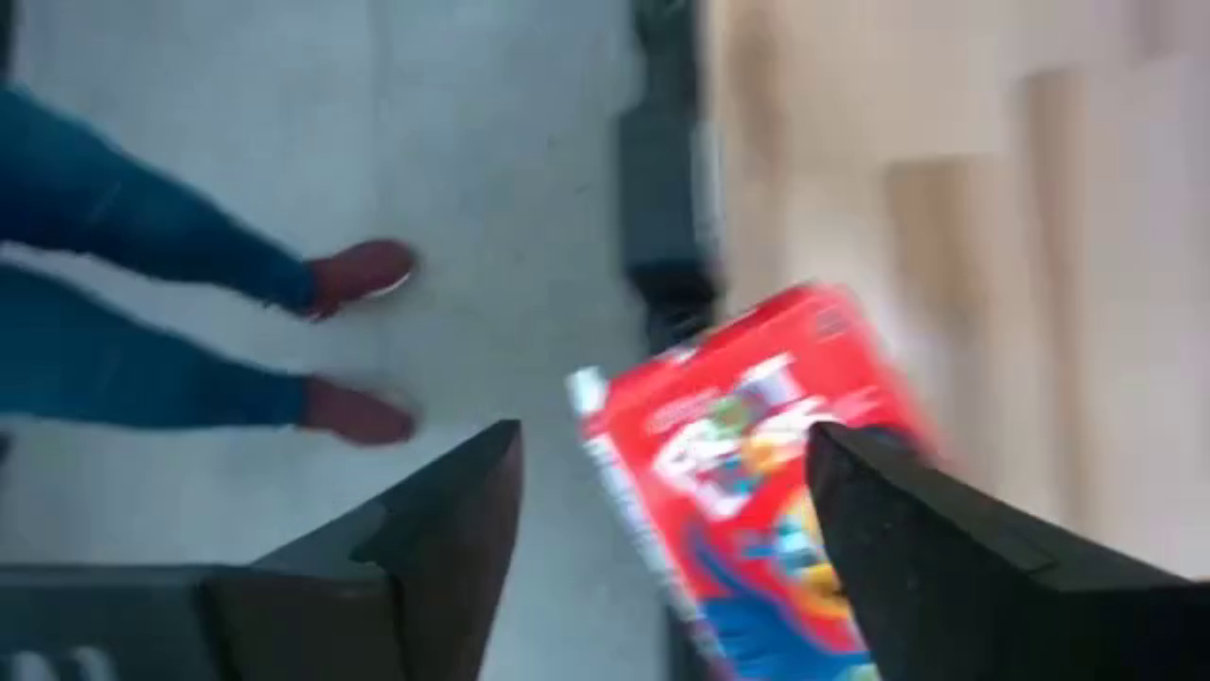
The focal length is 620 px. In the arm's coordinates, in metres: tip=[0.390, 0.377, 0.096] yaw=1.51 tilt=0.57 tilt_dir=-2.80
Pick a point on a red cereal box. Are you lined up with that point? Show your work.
Red cereal box: pixel (755, 454)
Going straight down, the gripper lands at: (694, 449)
Gap right in the picture ≈ 0.013 m
Gap up in the picture ≈ -0.001 m
Picture right, in the arm's axes = (cos(yaw), sin(yaw)) = (cos(1.51), sin(1.51)) = (0.061, 0.998)
Picture up, in the arm's axes = (-sin(yaw), cos(yaw)) = (-0.998, 0.061)
Move = gap right × picture right + gap up × picture up = 0.013 × (0.061, 0.998) + (-0.001) × (-0.998, 0.061) = (0.002, 0.013) m
Target = tip + move = (0.390, 0.377) + (0.002, 0.013) = (0.392, 0.390) m
Distance to move = √(0.002² + 0.013²) = 0.013 m
Lined up (within 0.02 m)? 0.013 < 0.02, so yes
